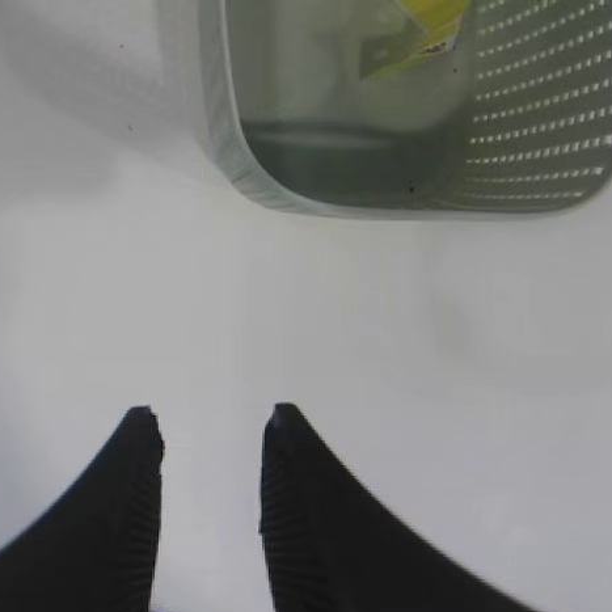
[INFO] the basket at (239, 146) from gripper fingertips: 12 centimetres
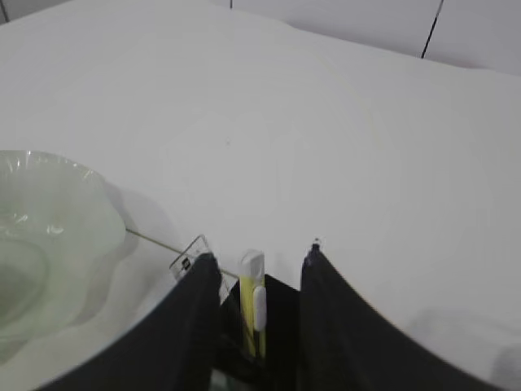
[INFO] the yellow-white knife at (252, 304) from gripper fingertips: 11 centimetres
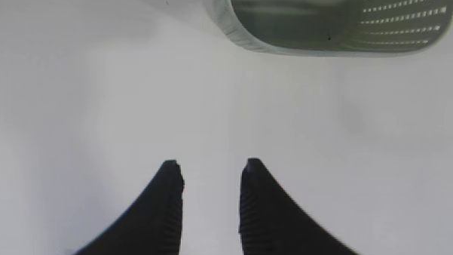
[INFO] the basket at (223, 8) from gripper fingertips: 13 centimetres
